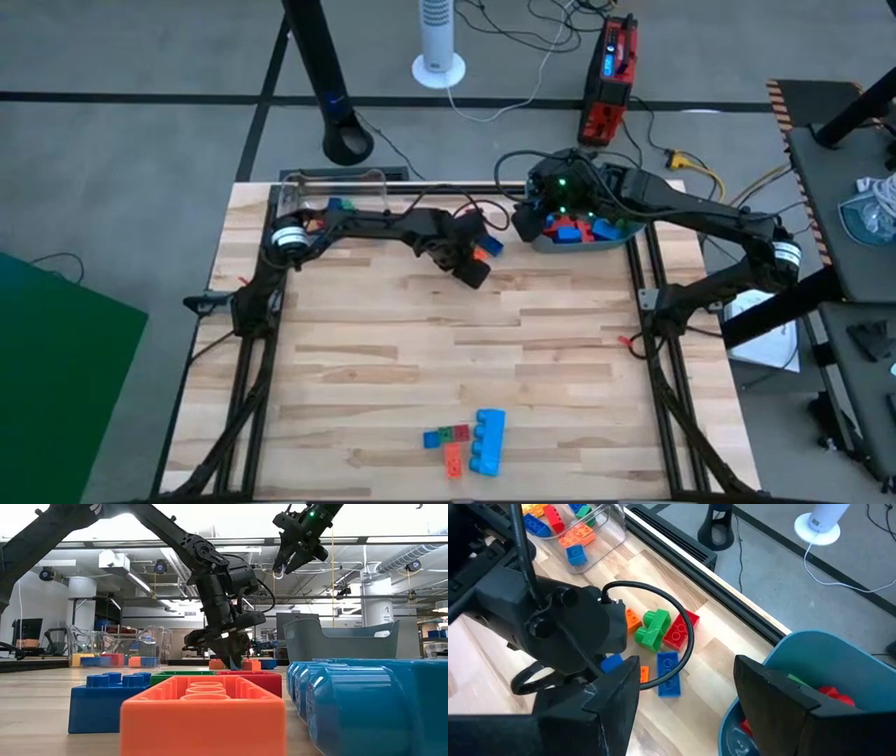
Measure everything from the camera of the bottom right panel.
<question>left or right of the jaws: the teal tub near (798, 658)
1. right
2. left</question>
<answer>1</answer>
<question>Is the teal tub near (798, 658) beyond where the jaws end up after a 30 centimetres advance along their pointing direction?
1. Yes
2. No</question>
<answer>2</answer>
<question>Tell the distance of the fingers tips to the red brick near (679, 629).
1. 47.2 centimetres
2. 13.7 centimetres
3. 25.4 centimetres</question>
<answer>3</answer>
